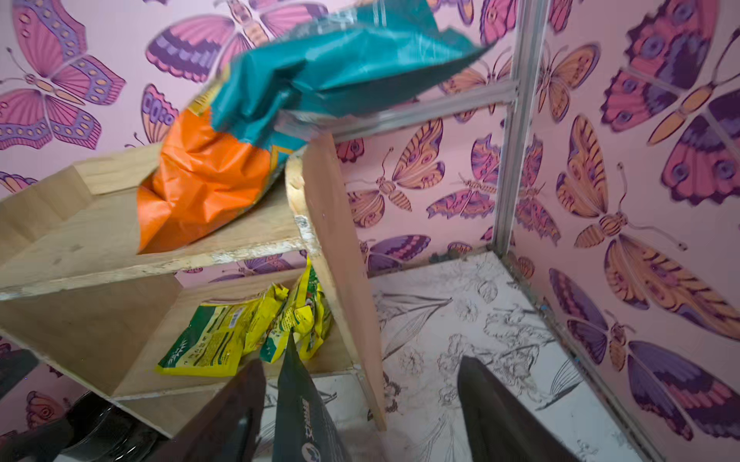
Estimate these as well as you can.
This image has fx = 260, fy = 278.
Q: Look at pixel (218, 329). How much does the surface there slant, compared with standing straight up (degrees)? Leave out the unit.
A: 70
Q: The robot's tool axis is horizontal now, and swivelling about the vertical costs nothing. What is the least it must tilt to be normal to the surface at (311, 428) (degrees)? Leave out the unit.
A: 15
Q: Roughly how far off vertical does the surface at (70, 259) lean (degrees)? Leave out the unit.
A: 88
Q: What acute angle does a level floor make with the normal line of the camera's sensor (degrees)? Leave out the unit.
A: 37
